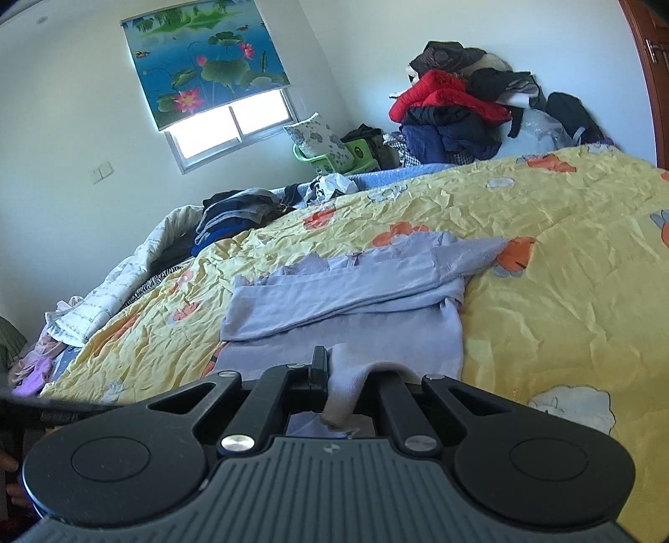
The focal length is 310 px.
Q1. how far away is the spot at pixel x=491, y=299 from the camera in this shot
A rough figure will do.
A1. Close to 28 centimetres.

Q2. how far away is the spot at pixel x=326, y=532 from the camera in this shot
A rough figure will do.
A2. Close to 3 centimetres.

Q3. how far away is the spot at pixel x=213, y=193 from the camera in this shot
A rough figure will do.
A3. Close to 217 centimetres.

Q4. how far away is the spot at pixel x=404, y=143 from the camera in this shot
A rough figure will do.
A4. Close to 152 centimetres.

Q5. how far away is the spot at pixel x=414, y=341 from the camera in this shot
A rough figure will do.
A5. Close to 28 centimetres.

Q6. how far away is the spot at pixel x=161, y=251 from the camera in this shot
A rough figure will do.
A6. Close to 114 centimetres.

